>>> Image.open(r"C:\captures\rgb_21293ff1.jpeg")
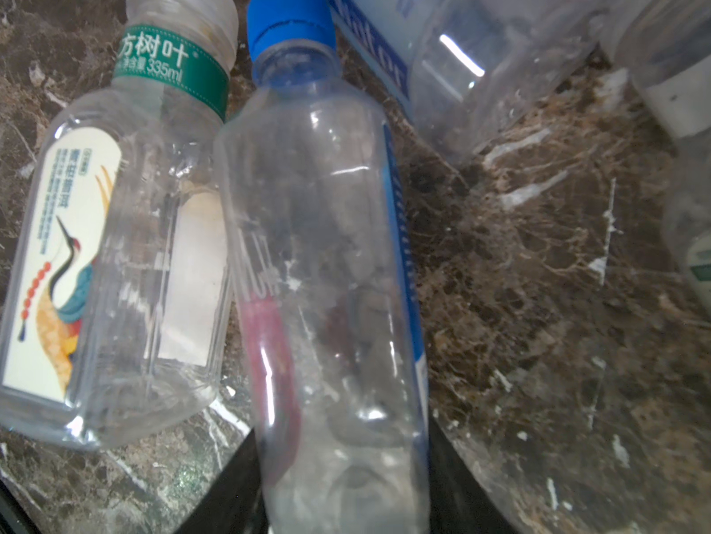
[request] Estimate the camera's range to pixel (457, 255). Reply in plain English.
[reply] In camera coordinates, pixel (457, 255) has a depth of 12 centimetres.
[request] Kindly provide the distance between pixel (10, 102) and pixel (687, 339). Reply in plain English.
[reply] From pixel (10, 102) to pixel (687, 339) it is 36 centimetres.
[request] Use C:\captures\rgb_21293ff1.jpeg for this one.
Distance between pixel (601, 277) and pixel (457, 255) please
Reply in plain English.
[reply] In the real scene, pixel (601, 277) and pixel (457, 255) are separated by 5 centimetres, point to point.
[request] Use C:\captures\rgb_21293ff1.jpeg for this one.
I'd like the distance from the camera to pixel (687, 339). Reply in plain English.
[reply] The depth of pixel (687, 339) is 10 centimetres.
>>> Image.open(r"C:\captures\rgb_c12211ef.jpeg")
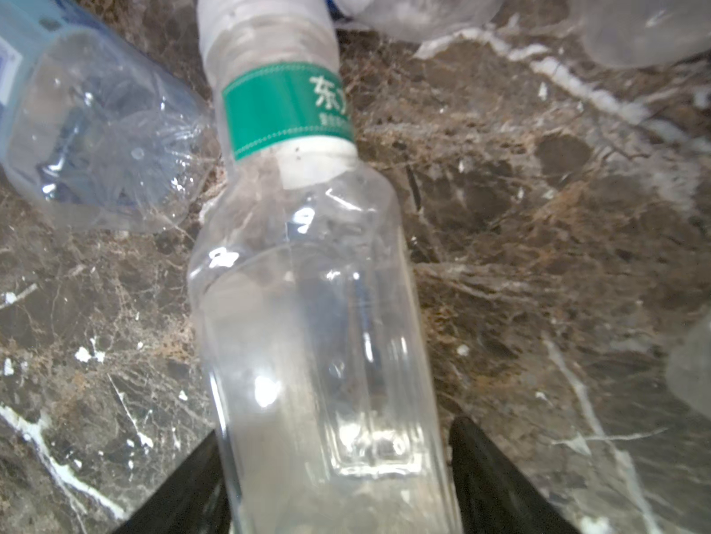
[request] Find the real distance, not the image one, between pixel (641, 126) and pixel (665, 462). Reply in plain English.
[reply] The segment joining pixel (641, 126) and pixel (665, 462) has a length of 10 centimetres.
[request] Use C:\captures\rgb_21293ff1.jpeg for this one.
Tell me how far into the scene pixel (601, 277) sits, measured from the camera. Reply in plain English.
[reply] The depth of pixel (601, 277) is 11 centimetres.
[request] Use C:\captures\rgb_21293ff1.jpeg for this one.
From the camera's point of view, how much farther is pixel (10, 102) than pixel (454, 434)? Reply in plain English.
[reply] The extra depth of pixel (10, 102) over pixel (454, 434) is 7 centimetres.
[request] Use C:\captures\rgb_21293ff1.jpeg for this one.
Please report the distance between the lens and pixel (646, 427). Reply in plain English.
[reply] Looking through the camera, pixel (646, 427) is about 10 centimetres away.
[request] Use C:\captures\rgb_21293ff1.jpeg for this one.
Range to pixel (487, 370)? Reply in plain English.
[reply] Pixel (487, 370) sits 12 centimetres from the camera.
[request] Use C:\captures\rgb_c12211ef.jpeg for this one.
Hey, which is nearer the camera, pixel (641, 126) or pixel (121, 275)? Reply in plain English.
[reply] Looking at pixel (641, 126) and pixel (121, 275), the camera sits closer to pixel (641, 126).
